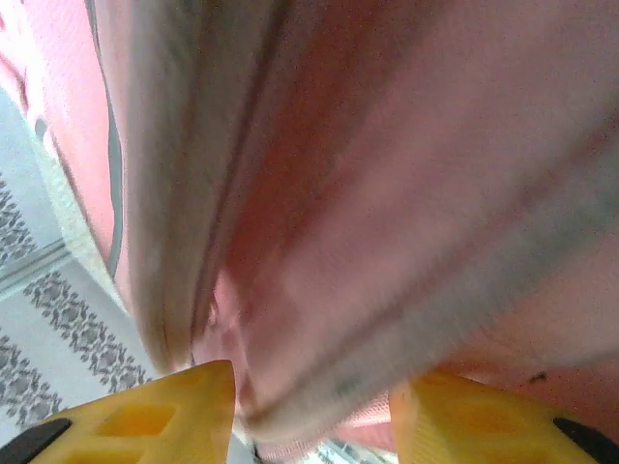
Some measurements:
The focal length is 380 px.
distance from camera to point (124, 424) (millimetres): 69
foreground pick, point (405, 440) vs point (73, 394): point (405, 440)
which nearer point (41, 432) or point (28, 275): point (41, 432)
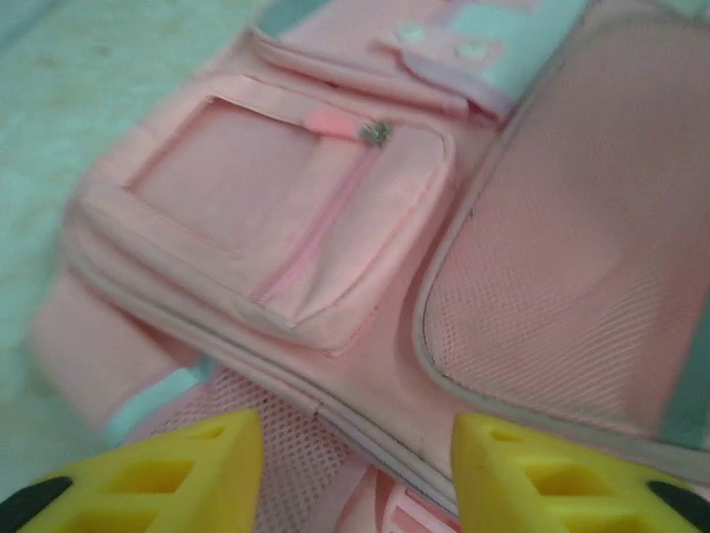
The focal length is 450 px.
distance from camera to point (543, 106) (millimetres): 197
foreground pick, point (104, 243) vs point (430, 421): point (430, 421)
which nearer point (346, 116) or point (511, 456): point (511, 456)
